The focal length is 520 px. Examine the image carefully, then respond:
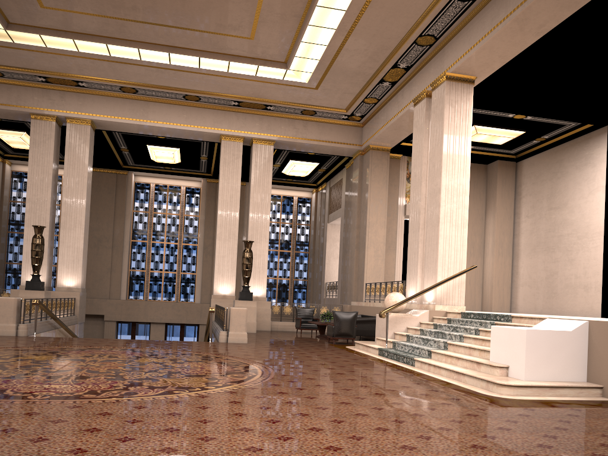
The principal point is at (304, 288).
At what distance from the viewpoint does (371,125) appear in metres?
17.1

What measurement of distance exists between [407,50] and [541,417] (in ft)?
33.8

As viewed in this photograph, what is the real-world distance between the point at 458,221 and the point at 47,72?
12.4 meters

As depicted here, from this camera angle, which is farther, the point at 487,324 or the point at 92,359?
the point at 487,324

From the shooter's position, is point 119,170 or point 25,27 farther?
point 119,170

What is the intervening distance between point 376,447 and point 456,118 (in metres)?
9.99

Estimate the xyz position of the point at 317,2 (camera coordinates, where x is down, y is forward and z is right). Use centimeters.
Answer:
(-600, 1100, 28)

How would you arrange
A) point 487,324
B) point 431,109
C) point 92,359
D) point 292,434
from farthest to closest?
1. point 431,109
2. point 487,324
3. point 92,359
4. point 292,434

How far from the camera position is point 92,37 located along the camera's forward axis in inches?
518

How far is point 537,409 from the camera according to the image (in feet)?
18.4

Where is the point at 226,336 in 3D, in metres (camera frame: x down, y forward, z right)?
(1.10, 11.94, -1.77)

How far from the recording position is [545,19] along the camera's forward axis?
9.48m

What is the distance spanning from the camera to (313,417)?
467 cm

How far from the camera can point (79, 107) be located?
16.1 m

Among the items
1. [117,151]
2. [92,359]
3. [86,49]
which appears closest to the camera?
[92,359]

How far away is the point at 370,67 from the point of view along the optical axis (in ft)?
45.7

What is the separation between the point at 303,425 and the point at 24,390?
299 centimetres

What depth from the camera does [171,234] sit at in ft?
78.7

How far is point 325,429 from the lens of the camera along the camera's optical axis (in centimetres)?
425

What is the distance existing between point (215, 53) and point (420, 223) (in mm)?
6996

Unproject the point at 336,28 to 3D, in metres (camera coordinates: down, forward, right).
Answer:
(-5.95, 12.01, 0.76)

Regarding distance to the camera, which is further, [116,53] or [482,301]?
[482,301]

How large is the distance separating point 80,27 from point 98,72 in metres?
2.33
